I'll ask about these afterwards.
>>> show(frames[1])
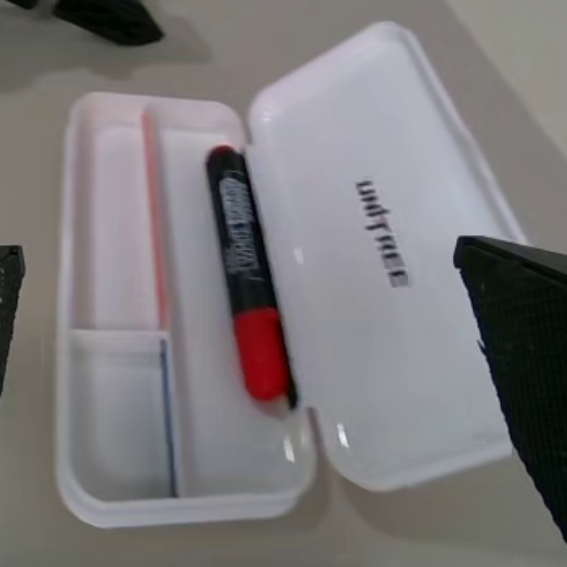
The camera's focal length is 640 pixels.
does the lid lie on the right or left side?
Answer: right
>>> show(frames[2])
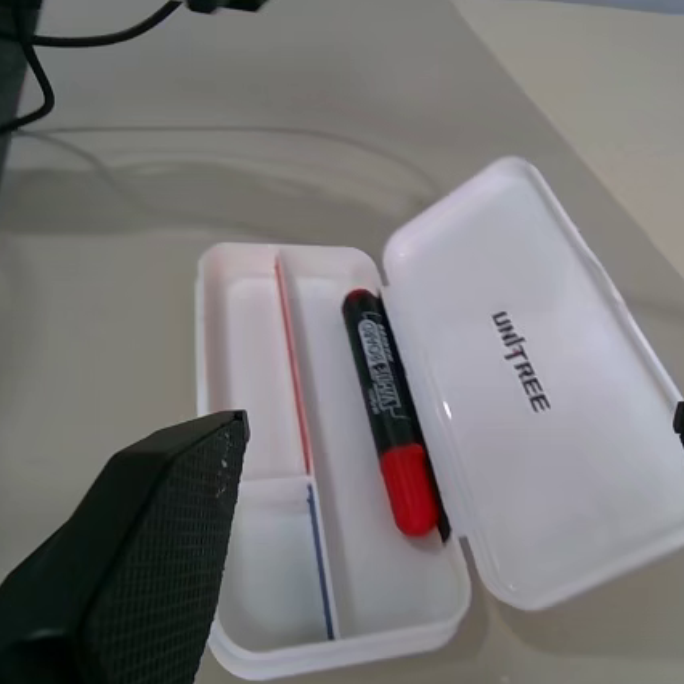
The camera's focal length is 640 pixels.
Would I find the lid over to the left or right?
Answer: right
